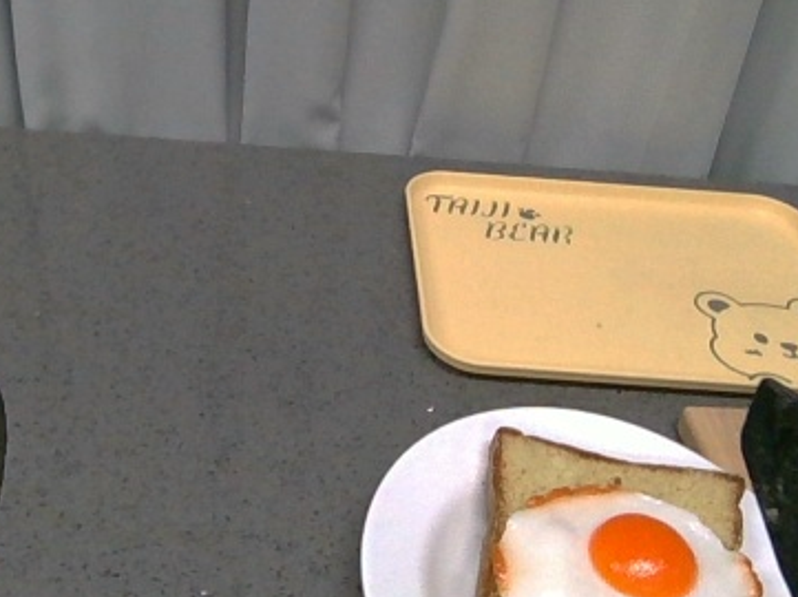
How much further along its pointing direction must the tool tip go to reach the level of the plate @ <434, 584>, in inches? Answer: Around 6.9 in to go.
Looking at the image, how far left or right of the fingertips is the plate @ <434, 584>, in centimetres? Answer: Should be 5.3 cm to the right.
